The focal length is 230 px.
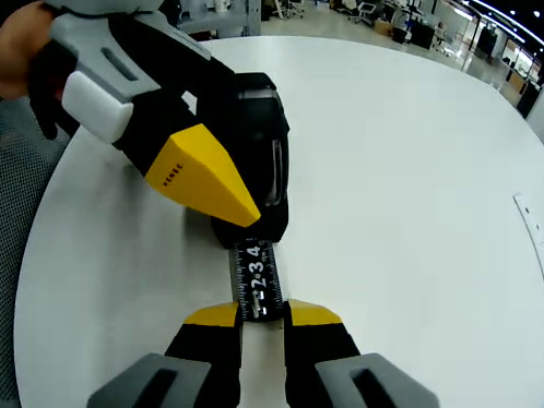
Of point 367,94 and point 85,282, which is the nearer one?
point 85,282

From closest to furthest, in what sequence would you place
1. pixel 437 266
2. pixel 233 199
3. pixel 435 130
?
pixel 233 199, pixel 437 266, pixel 435 130

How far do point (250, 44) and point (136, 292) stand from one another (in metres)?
0.422

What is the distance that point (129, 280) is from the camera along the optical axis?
4.94 inches

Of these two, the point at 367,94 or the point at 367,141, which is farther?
the point at 367,94

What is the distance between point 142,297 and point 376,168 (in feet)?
0.676

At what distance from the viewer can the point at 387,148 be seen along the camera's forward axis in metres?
0.204

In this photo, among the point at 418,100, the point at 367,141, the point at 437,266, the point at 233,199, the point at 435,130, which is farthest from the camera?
the point at 418,100

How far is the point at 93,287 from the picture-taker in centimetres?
11.8

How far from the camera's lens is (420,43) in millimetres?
2856

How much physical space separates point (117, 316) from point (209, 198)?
0.350 ft

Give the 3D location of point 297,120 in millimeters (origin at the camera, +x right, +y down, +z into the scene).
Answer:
(26, -83, 219)

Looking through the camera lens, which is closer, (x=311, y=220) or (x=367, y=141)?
(x=311, y=220)

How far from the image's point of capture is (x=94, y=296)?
0.378 ft

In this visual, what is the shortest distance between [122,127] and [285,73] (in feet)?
0.884

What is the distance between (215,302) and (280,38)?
46.3cm

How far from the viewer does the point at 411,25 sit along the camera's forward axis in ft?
8.812

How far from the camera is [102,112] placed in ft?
0.194

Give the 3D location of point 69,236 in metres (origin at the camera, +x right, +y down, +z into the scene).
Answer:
(-0.167, 0.030, 0.137)

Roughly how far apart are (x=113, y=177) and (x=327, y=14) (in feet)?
17.233

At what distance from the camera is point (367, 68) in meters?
0.319

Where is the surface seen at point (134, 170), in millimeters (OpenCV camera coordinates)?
(-120, -29, 177)

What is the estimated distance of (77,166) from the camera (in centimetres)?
17.8
